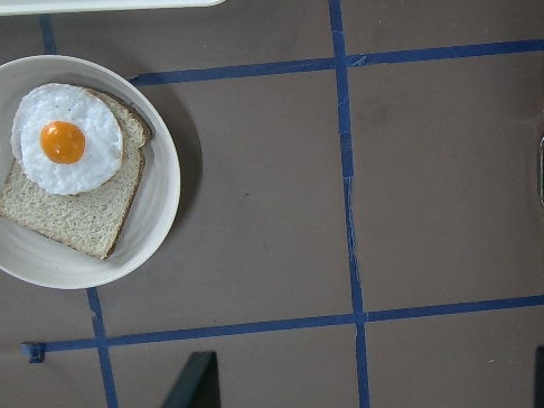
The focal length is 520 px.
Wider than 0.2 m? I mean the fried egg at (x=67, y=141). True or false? False.
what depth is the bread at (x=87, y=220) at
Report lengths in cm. 45.0 cm.
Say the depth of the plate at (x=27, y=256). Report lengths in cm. 45.8 cm.
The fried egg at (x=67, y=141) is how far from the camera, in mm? 426 mm.
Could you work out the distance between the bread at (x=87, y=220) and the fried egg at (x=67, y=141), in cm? 7.1 cm.
